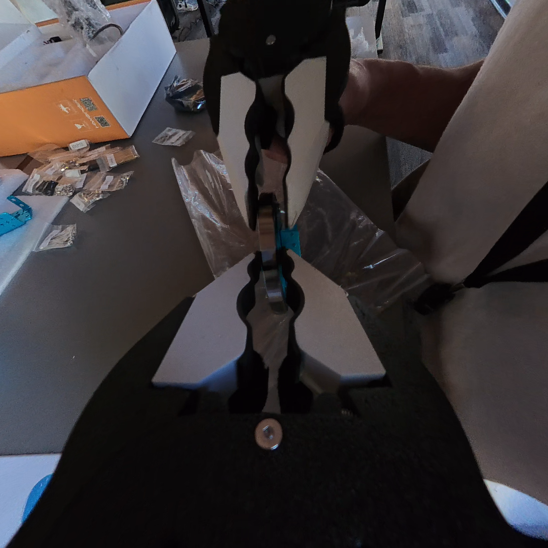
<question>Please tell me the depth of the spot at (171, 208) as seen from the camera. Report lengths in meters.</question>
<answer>0.294 m</answer>
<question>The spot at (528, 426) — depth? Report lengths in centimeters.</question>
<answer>13.2 cm</answer>
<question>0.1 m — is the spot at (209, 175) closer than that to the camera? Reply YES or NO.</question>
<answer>NO</answer>
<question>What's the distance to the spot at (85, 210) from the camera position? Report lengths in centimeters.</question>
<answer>31.4 cm</answer>
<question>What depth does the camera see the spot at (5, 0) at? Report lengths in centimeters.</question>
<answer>47.2 cm</answer>
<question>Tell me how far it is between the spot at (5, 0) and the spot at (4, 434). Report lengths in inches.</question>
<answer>32.2 in</answer>
